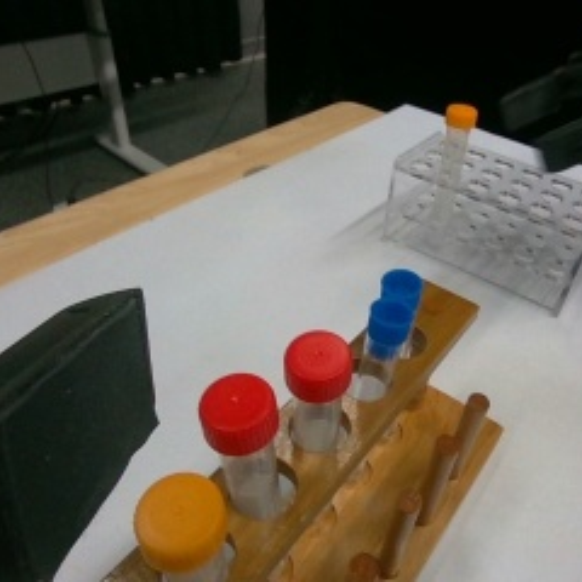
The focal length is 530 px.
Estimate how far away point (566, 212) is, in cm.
37.1
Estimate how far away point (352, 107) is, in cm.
72.5
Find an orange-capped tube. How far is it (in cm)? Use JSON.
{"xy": [183, 520], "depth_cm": 12.5}
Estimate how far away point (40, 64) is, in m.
1.52
